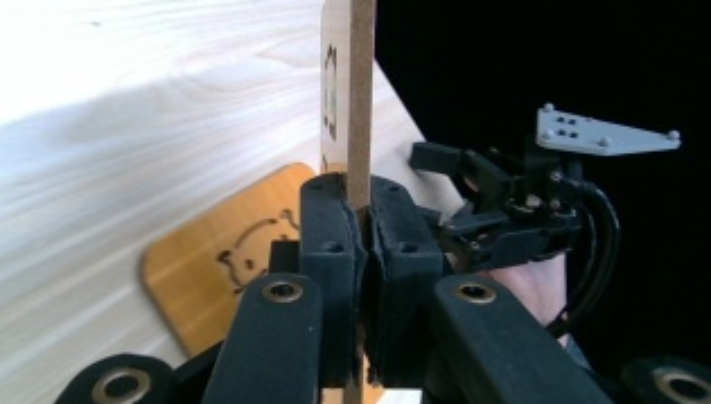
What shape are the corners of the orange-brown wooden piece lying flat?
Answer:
Rounded
How far off is the board at (360,46) from the spot at pixel (55,118) (mm)?
Answer:
~191 millimetres
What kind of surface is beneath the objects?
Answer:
A pale, wood-grain tabletop
In this picture, how far from the camera is the board at (360,46) (mm)?
Answer:
~89 millimetres
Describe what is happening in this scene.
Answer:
A black gripper holds a thin wooden board upright, seen edge-on, over a pale wood-grain surface. Another flat, orange-brown wooden piece with a cartoon-like cutout or drawing lies below it. To the right, another dark robotic gripper with cables and a grey plate appears against a black background.
At what distance from the camera does the spot at pixel (30,82) appear (mm)?
Answer:
~213 millimetres
